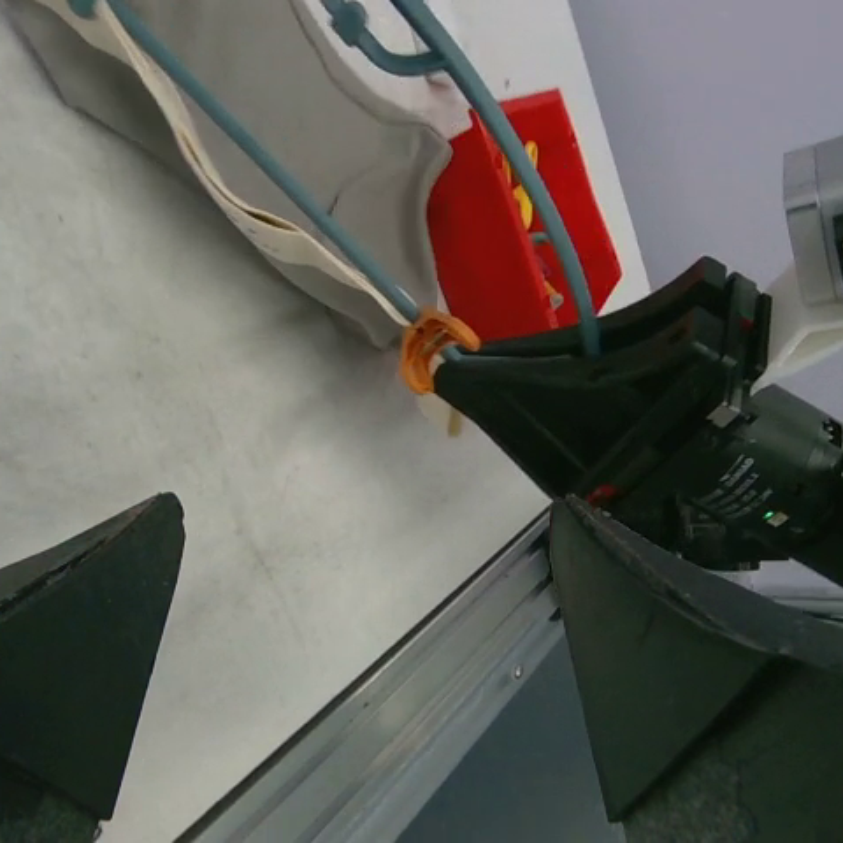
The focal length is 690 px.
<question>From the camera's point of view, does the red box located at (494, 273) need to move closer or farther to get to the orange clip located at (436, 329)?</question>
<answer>Closer.</answer>
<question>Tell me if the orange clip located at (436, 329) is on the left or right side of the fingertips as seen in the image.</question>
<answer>Right.</answer>
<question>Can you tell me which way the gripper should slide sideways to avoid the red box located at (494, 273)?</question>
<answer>Left.</answer>
